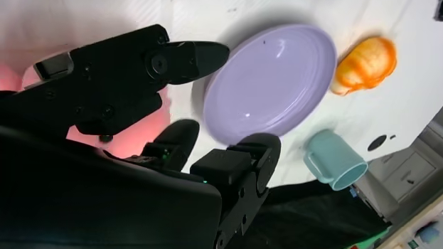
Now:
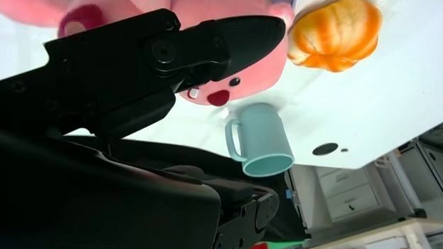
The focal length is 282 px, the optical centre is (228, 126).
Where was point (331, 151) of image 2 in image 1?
[382, 142]
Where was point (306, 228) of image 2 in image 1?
[383, 217]
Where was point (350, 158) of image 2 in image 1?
[399, 141]
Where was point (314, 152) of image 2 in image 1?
[369, 149]
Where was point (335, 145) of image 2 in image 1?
[384, 136]
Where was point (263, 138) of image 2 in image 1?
[338, 157]
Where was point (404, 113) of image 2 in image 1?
[430, 89]
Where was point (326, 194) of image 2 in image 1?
[380, 179]
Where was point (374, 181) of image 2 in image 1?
[420, 148]
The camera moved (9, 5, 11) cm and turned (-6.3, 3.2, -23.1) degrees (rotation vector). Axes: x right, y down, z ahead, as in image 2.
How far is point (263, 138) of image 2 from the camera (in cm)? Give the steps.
In image 1: (338, 157)
Lens distortion: small
With the camera's turn undone = (338, 157) rotated by (6.3, -3.2, 23.1) degrees = (305, 163)
Shift in x = 305 - 263 = 42 px
Pixels from centre = 305 - 228 = 77 px
Depth = (focal length × move right - pixels from centre × move ahead) / shift = (282 × 9 - 77 × 11) / 42 = (2538 - 847) / 42 = 1691 / 42 = 40.3 cm
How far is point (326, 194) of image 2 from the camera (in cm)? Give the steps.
In image 1: (380, 179)
Lens distortion: small
With the camera's turn undone = (380, 179) rotated by (6.3, -3.2, 23.1) degrees = (332, 197)
Shift in x = 332 - 326 = 6 px, too small to triangulate
Depth ≈ 204.2 cm
